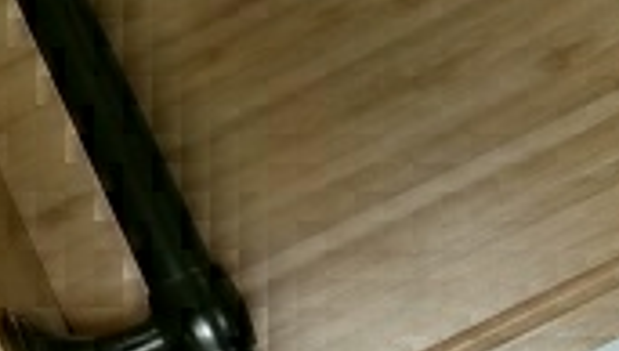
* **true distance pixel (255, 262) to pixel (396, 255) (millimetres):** 50
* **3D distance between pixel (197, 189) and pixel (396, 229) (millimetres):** 73
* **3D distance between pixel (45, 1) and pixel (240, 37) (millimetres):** 85
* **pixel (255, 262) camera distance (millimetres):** 401
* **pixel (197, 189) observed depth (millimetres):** 404
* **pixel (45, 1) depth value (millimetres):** 348
